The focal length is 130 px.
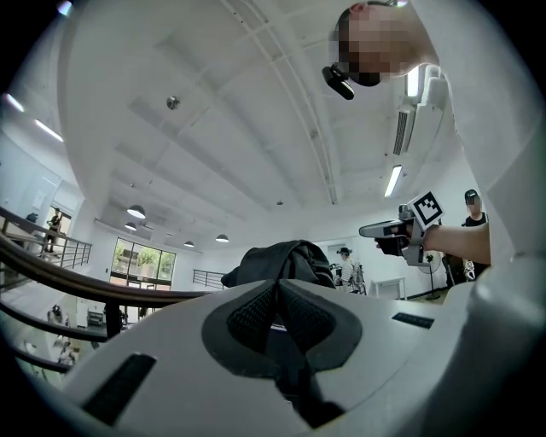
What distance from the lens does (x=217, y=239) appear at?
4.571m

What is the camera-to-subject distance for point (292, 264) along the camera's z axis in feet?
0.894

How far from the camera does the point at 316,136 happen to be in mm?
2172

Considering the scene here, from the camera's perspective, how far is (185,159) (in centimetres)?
280.6

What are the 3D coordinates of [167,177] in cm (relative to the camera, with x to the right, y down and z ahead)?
(-324.1, -124.3, 316.7)

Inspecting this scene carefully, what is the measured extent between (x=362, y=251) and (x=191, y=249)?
818.5 centimetres

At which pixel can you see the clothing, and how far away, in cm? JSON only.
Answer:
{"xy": [281, 259], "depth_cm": 28.1}

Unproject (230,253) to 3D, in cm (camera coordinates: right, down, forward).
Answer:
(-209.8, 173.9, 591.6)

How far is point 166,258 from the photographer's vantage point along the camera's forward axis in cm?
608.2

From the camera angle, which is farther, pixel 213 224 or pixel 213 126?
pixel 213 224

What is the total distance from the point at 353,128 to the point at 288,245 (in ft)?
9.246

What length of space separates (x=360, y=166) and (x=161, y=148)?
16.486ft

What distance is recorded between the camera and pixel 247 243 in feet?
18.389

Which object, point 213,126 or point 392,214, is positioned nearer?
point 213,126

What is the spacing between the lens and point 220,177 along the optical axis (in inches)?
138.19

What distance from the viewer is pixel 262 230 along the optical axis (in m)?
5.487

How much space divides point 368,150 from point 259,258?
11.024ft

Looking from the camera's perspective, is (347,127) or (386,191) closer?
(347,127)
